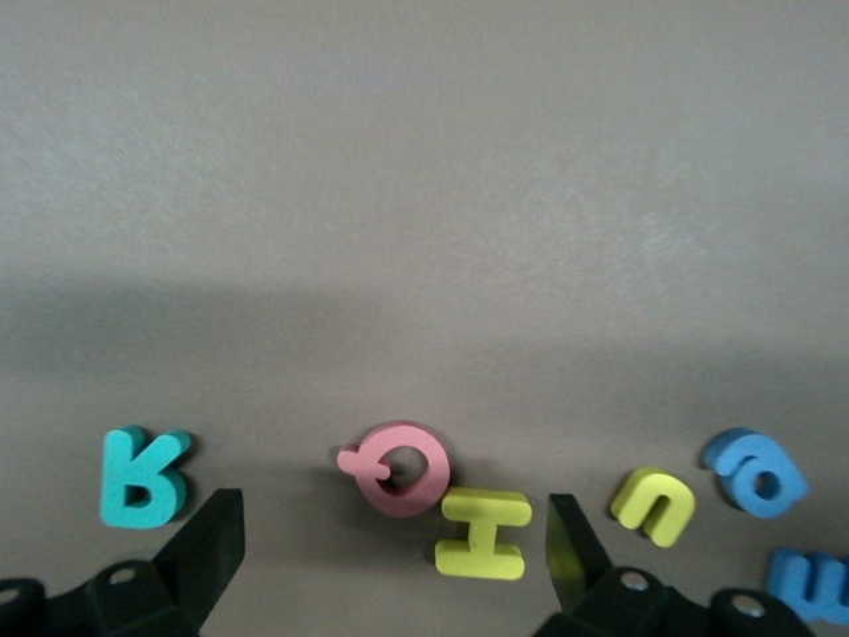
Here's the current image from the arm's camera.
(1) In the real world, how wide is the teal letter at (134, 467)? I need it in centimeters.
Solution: About 2.5 cm.
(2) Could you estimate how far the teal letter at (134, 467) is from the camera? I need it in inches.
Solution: The depth is 6.8 in.
